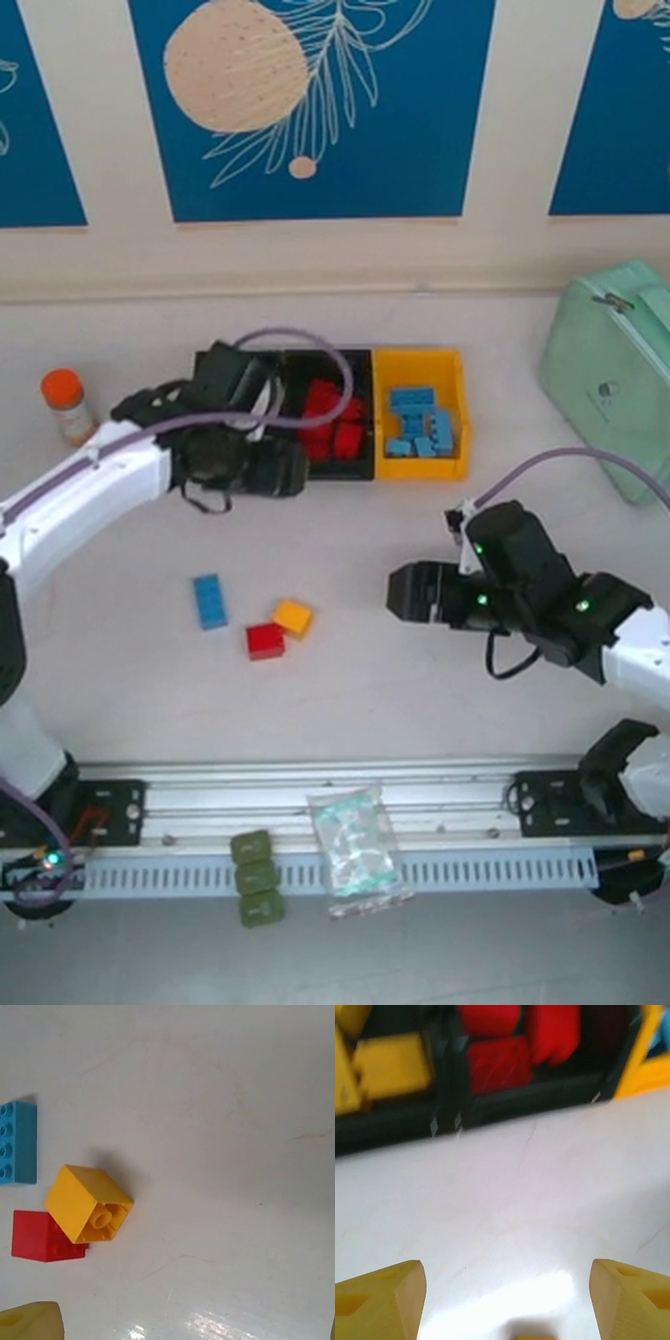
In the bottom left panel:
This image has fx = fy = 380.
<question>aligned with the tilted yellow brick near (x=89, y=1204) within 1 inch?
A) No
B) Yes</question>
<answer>A</answer>
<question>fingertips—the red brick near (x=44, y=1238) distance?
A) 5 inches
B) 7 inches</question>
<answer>B</answer>
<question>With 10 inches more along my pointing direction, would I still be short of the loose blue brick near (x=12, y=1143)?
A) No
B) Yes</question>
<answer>A</answer>
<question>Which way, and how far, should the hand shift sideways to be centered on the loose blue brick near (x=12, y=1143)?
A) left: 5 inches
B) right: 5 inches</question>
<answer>A</answer>
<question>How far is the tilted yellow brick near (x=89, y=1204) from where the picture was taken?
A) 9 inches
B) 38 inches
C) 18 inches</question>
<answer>A</answer>
